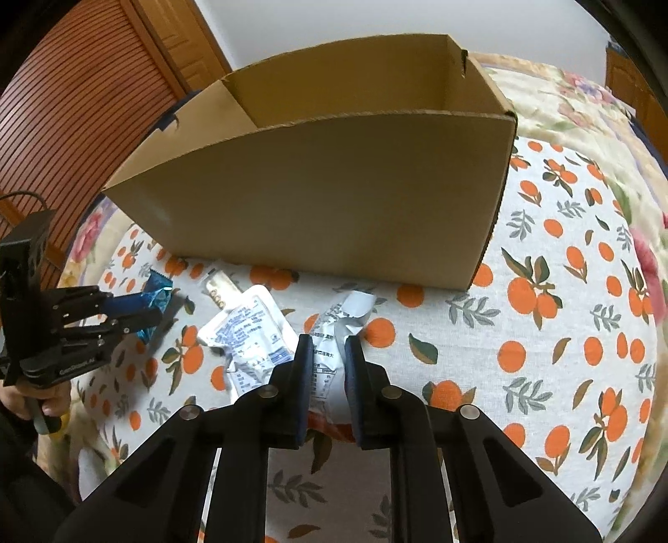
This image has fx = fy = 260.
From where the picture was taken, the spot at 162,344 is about 20.7 centimetres away.
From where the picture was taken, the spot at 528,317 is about 13.2 centimetres away.
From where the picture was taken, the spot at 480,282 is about 15.6 centimetres away.
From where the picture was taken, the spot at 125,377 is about 20.0 centimetres away.
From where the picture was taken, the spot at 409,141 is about 7.5 centimetres away.
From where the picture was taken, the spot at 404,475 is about 4.6 centimetres away.
